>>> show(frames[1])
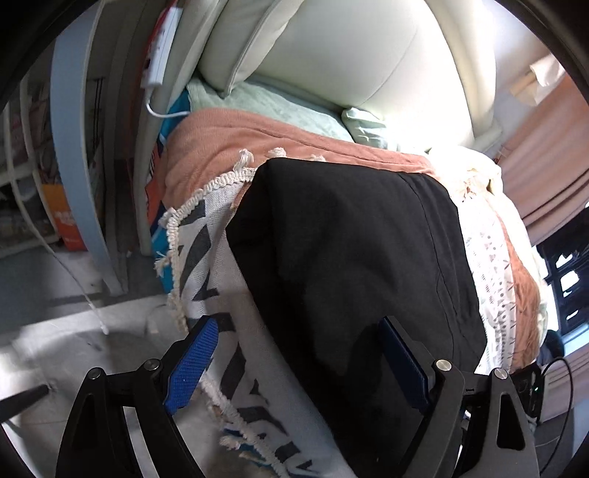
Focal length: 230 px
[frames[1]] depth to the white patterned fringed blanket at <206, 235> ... 12.6 cm.
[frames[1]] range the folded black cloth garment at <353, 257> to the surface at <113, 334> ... 49.6 cm.
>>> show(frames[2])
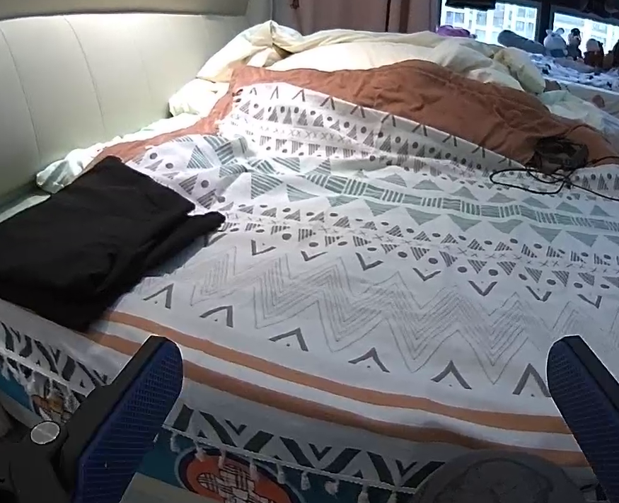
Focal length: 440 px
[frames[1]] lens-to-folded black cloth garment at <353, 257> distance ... 11.7 cm.
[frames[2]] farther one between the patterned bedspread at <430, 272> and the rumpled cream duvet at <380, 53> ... The rumpled cream duvet.
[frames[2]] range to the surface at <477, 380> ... 39.9 cm.
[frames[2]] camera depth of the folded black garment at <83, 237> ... 54.3 cm.
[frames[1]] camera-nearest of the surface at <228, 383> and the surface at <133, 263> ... The surface at <228, 383>.
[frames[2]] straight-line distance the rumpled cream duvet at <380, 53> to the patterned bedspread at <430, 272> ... 89.2 cm.
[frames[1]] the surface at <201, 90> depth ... 19.2 cm.
